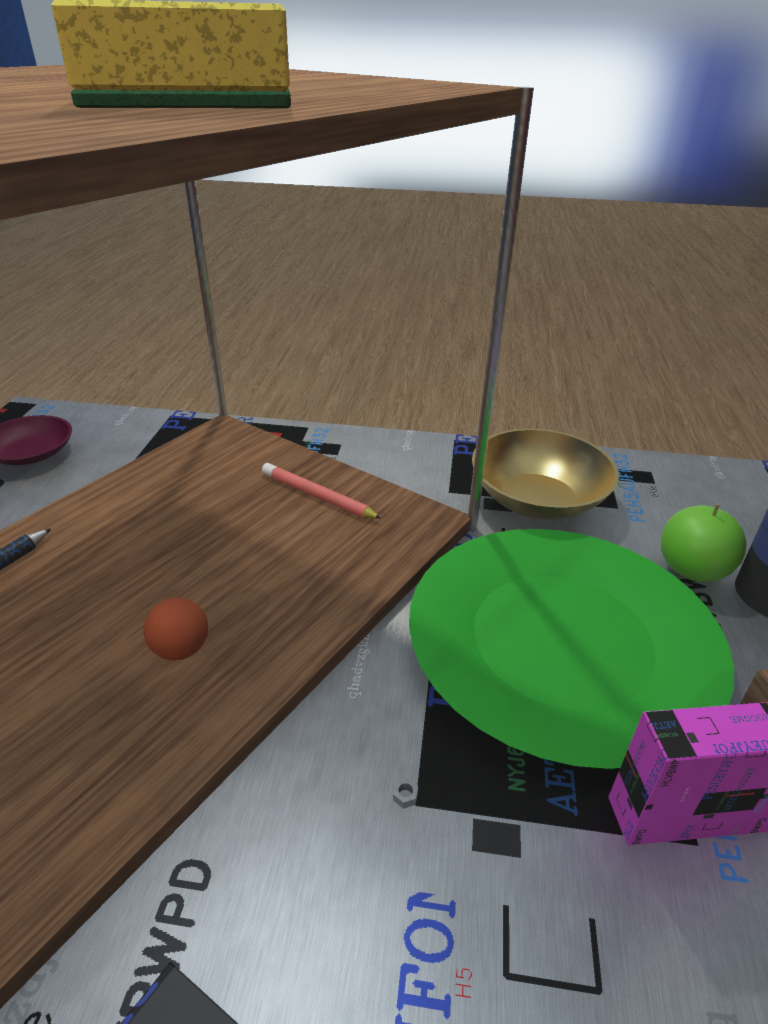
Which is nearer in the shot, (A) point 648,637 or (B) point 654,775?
(B) point 654,775

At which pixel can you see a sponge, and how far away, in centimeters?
[174, 53], 26.2 centimeters

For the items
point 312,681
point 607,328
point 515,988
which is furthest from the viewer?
point 607,328

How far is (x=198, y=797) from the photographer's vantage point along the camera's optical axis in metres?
0.365

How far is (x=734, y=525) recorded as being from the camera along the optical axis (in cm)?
49.7

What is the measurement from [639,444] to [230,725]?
67.43 inches

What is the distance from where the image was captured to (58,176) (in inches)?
7.34

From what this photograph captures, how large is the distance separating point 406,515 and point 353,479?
0.231 ft

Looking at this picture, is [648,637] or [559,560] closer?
[648,637]

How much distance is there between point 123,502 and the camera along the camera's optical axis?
571 mm

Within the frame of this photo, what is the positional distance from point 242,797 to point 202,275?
451 mm

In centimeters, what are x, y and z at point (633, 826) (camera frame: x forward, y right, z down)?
(34.7, 13.0, 16.3)

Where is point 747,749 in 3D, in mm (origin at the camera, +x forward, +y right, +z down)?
(314, 171, 111)

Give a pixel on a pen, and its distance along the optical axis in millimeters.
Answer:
[319, 491], 573 millimeters

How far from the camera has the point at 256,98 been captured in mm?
275

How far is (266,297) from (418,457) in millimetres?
2322

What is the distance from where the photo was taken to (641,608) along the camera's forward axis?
490 mm

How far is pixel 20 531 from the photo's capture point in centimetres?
53.7

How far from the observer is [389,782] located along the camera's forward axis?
383 mm
